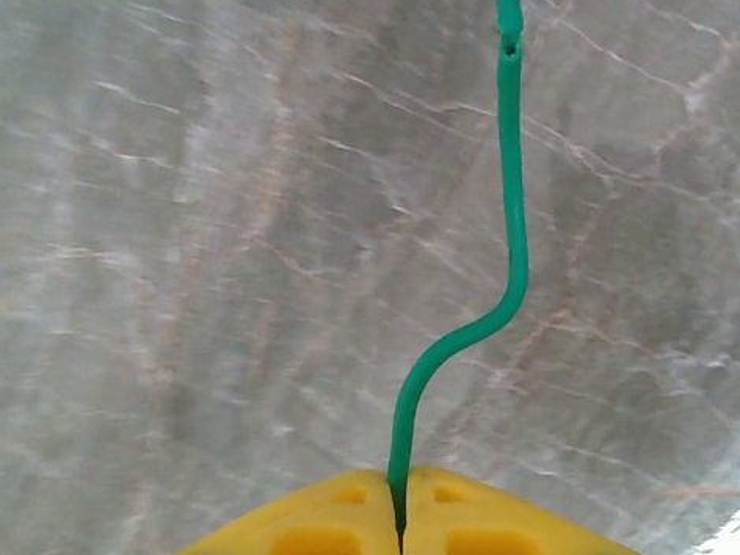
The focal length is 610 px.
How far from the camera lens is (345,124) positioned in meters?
0.138

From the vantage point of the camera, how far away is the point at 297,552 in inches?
2.85

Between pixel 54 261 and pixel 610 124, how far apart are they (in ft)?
0.493

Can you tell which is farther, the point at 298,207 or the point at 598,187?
the point at 298,207

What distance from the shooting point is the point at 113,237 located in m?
0.167

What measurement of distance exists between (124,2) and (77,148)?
1.58 inches

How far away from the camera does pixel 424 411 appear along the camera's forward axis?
0.139m

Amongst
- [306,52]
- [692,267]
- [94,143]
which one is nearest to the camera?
[692,267]

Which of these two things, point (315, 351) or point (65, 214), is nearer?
point (315, 351)

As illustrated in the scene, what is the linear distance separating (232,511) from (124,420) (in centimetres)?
4.0

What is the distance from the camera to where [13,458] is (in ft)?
0.632

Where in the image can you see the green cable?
(510, 187)

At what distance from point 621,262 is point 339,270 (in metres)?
0.062

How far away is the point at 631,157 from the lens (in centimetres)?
11.6

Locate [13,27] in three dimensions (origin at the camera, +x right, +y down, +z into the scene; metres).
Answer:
(-0.098, -0.069, 0.171)

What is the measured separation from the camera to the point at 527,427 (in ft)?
0.428

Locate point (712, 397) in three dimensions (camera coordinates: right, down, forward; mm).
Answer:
(67, 23, 115)

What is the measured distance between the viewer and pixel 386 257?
0.138 m
